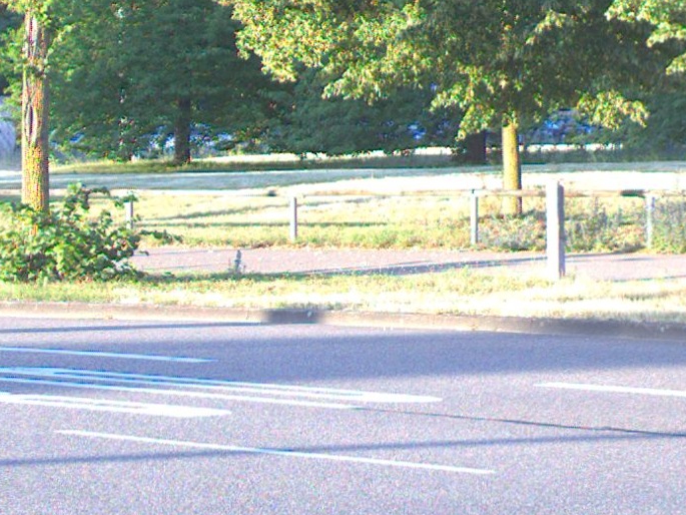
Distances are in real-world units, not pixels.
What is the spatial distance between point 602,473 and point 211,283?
1726cm

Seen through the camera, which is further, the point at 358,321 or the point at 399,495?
the point at 358,321

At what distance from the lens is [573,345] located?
82.7 feet

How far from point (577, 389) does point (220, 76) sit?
5730 cm

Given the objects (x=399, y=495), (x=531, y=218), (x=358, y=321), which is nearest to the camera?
(x=399, y=495)

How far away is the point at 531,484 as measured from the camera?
15043 millimetres

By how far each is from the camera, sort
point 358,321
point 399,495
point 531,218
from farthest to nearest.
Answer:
point 531,218
point 358,321
point 399,495

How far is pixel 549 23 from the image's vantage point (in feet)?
125

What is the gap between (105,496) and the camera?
14.4 meters

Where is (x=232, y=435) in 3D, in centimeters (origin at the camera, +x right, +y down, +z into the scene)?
(-56, 89, 1744)

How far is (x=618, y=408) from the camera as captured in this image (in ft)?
63.5

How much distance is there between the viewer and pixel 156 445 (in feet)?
55.3

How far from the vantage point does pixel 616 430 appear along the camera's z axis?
1810 cm

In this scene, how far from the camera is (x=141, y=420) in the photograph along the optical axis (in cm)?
1830

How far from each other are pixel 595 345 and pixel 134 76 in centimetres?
5433

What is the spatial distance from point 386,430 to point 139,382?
12.5 feet

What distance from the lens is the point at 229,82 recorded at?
78.0 metres

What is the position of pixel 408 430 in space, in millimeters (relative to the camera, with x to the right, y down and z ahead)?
(339, 890, 17880)

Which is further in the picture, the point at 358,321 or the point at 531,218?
the point at 531,218

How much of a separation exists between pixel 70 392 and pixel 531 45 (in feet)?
61.4

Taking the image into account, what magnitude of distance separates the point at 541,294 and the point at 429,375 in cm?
851

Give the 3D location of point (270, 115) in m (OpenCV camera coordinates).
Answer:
(-1.66, -3.22, 78.24)
